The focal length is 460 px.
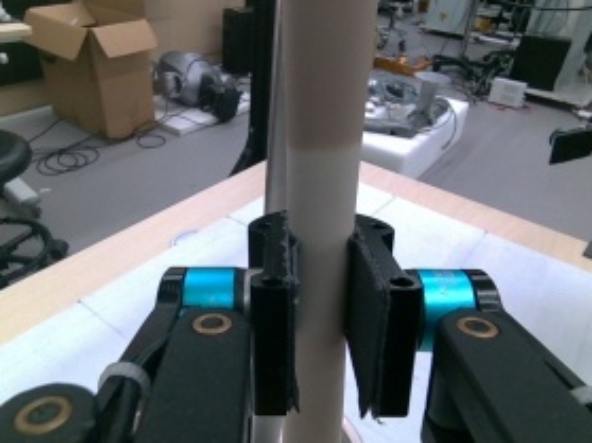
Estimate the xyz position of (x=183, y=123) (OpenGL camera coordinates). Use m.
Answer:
(-0.595, 0.515, -2.403)

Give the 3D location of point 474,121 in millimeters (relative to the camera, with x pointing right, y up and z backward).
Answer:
(1147, 644, -3041)

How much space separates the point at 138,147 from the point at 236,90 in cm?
63.4

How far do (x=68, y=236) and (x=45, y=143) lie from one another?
0.855 m

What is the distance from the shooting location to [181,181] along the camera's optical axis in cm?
194.4

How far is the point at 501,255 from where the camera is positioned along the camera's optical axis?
0.552 metres

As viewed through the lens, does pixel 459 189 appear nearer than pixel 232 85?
Yes

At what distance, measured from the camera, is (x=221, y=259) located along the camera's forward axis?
0.488 meters

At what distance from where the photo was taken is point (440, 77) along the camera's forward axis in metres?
2.253

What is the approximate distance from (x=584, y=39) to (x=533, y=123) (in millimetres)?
940

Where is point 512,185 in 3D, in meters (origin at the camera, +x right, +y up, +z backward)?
(1.038, 0.173, -2.270)

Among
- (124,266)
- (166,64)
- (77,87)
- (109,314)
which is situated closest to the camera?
(109,314)

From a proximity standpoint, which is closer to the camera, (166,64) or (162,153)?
(162,153)

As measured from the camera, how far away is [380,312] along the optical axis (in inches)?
3.03

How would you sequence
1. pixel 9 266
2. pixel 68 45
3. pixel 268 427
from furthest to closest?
1. pixel 68 45
2. pixel 9 266
3. pixel 268 427

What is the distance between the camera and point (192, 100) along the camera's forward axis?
2.550 m

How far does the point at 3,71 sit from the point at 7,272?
148.8cm

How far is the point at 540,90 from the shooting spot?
3.437 m

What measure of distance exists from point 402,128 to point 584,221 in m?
0.872

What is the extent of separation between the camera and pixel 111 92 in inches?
82.46

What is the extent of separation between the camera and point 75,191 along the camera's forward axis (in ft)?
5.865

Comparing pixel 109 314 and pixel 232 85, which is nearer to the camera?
pixel 109 314
